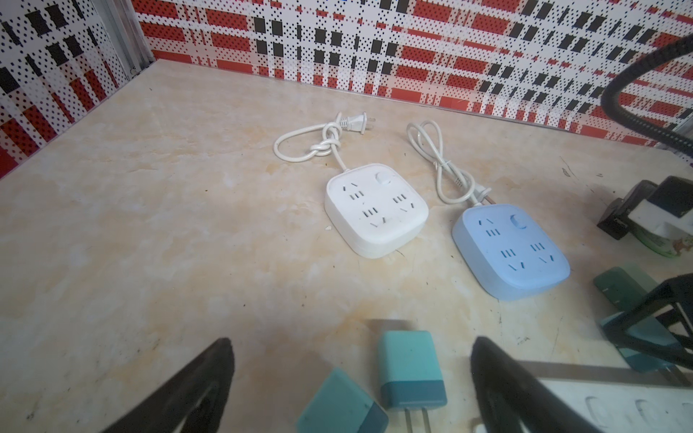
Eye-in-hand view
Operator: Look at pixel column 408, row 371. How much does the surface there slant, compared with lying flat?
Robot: ~5°
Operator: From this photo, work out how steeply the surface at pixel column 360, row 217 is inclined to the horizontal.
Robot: ~0°
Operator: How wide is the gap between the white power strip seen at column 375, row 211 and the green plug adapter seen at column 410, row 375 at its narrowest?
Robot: ~7.2 centimeters
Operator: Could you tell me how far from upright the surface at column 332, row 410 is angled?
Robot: ~86°
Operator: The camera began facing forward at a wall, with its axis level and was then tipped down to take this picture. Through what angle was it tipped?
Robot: ~49°
